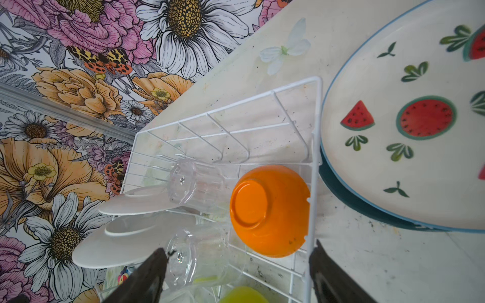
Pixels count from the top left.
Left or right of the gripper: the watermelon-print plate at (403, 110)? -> Right
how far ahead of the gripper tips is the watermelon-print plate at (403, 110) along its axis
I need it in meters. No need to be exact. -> 0.11 meters
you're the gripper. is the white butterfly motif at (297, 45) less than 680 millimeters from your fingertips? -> Yes
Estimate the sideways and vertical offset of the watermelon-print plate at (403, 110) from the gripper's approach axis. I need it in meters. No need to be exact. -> Right: 0.17 meters and up: 0.05 meters
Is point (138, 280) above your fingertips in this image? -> No
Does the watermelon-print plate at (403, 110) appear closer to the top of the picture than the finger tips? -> Yes
